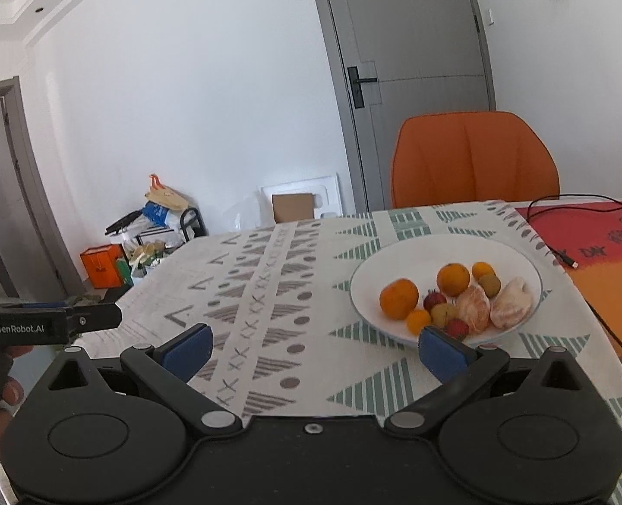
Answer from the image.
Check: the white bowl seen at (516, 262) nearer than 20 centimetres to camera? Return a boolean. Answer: False
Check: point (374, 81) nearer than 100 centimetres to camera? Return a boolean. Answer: False
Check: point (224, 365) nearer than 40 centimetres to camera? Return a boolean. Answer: True
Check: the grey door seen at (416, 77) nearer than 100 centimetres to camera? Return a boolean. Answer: False
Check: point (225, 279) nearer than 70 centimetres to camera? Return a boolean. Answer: True
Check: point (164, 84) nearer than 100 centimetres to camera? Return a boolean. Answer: False
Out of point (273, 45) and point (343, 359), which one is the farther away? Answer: Point (273, 45).
